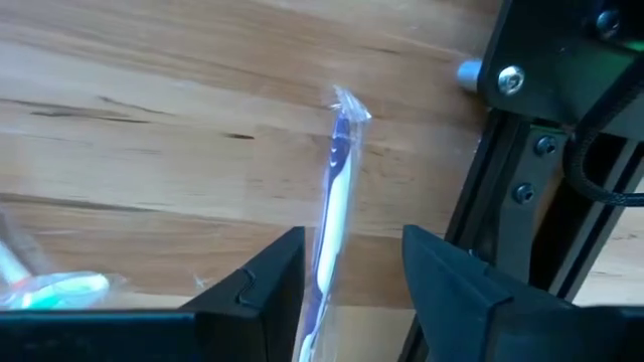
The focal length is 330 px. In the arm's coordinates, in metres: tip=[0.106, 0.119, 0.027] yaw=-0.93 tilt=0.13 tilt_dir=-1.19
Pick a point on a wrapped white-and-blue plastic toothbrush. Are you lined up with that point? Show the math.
Wrapped white-and-blue plastic toothbrush: at (332, 210)
Going straight down, the gripper lands at: (342, 191)
Error right in the image: about -0.004 m
Error up in the image: about -0.009 m
Image right, in the arm's axes = (cos(yaw), sin(yaw)) = (cos(-0.93), sin(-0.93)) = (0.598, -0.802)
Image up, in the arm's axes = (-sin(yaw), cos(yaw)) = (0.802, 0.598)
Move = error right * image right + error up * image up = -0.004 * (0.598, -0.802) + (-0.009) * (0.802, 0.598) = (-0.010, -0.002) m
New position = tip + move = (0.106, 0.119) + (-0.010, -0.002) = (0.096, 0.117) m
Length of the move = sqrt((-0.010)^2 + (-0.002)^2) = 0.010 m
Lined up (within 0.02 m)? 0.010 < 0.02, so yes
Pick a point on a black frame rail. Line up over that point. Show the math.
Black frame rail: at (523, 151)
Going straight down, the gripper lands at: (342, 191)
Error right in the image: about 0.062 m
Error up in the image: about 0.023 m
Image right, in the arm's axes = (cos(yaw), sin(yaw)) = (cos(-0.93), sin(-0.93)) = (0.598, -0.802)
Image up, in the arm's axes = (-sin(yaw), cos(yaw)) = (0.802, 0.598)
Move = error right * image right + error up * image up = 0.062 * (0.598, -0.802) + 0.023 * (0.802, 0.598) = (0.056, -0.036) m
New position = tip + move = (0.106, 0.119) + (0.056, -0.036) = (0.162, 0.083) m
Length of the move = sqrt(0.056^2 + (-0.036)^2) = 0.067 m
Lined up already (within 0.02 m)? 0.067 >= 0.02, so no
